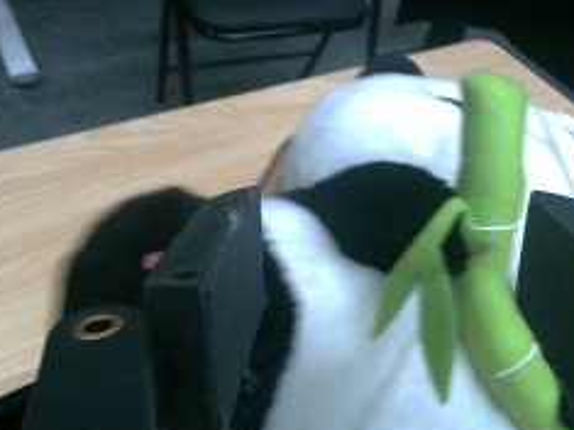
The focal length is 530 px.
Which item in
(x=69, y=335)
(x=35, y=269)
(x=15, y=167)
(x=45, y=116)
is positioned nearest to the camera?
(x=69, y=335)

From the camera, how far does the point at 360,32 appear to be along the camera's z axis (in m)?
1.76

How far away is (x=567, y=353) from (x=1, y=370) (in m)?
0.33

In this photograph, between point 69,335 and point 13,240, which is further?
point 13,240

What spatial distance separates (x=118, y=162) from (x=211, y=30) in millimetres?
625

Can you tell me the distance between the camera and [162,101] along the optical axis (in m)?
1.47

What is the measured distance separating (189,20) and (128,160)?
0.65 m

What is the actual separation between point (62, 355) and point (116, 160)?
0.40 metres

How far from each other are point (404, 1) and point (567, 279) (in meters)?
1.58

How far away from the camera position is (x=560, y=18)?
96.3cm

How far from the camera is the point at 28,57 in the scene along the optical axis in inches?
59.90

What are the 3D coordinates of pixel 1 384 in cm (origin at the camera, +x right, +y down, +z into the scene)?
(-16.1, 9.6, 31.9)

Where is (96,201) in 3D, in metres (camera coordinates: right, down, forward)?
(-0.141, -0.010, 0.415)

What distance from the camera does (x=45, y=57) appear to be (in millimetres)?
1584

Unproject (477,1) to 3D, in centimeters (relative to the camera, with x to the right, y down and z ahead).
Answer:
(53.2, -59.7, 142.5)

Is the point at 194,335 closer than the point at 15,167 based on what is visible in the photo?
Yes

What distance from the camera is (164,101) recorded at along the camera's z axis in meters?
1.49

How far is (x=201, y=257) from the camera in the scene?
76 millimetres

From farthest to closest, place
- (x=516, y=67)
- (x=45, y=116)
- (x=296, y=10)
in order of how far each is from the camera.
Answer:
(x=45, y=116) → (x=296, y=10) → (x=516, y=67)

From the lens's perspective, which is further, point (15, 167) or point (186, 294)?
point (15, 167)

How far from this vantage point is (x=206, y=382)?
72 millimetres

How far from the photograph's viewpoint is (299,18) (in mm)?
1020

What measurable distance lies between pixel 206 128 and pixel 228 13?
0.59m
